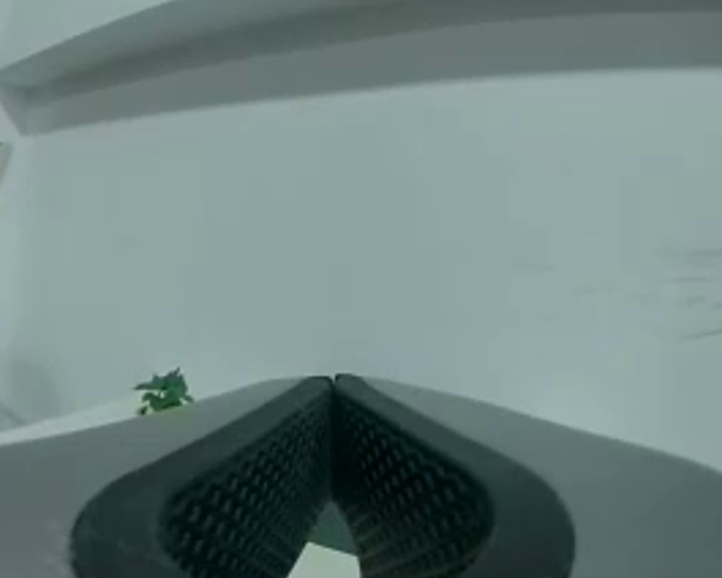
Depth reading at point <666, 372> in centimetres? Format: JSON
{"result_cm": 52}
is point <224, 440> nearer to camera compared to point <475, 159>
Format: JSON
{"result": true}
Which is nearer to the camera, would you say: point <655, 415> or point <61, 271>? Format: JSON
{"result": "point <655, 415>"}
